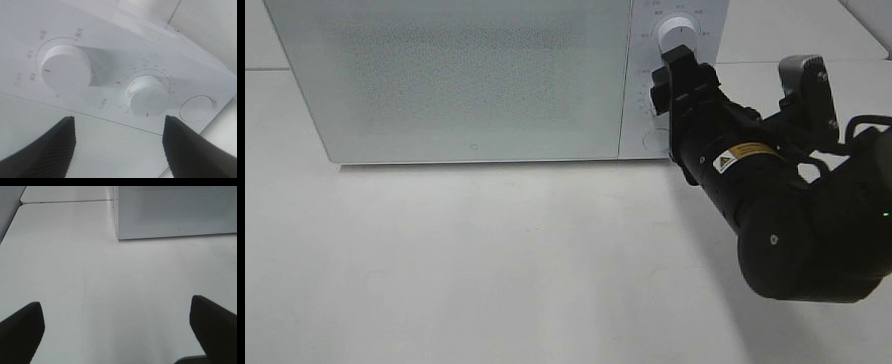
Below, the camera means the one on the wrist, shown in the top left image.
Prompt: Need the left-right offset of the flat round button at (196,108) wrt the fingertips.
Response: right: 80 mm

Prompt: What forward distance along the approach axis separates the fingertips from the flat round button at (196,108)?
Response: approx. 64 mm

